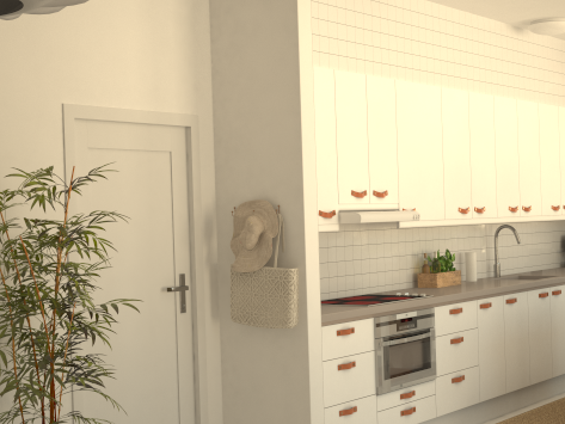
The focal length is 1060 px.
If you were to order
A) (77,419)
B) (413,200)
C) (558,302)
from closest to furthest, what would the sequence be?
(77,419), (413,200), (558,302)

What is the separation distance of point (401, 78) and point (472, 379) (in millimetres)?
2054

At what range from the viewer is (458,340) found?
6.88 m

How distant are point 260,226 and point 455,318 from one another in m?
1.90

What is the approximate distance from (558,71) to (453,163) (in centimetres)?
208

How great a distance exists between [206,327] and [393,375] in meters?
1.21

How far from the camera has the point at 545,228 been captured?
9416 mm

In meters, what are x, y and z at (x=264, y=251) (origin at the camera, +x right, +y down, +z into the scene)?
(-0.09, 0.21, 5.60)

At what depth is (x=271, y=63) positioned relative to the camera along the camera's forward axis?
5.64m

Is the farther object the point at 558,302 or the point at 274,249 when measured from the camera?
the point at 558,302

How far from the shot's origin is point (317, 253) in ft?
18.4

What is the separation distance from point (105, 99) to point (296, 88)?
995 mm

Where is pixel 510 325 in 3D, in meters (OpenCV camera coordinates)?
(1.63, 0.81, 7.54)

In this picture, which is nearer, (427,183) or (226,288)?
(226,288)

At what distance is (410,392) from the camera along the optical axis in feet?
21.1

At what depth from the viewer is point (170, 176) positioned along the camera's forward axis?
5.67 metres

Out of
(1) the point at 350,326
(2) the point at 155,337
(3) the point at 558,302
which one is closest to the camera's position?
(2) the point at 155,337

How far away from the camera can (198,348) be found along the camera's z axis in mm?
5740

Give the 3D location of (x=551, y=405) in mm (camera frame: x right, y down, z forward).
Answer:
(1986, 1430, 7805)

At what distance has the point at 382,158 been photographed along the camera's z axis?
263 inches

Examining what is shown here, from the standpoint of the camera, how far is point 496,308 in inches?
290

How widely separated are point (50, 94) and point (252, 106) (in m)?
1.19

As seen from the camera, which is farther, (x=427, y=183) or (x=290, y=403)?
(x=427, y=183)
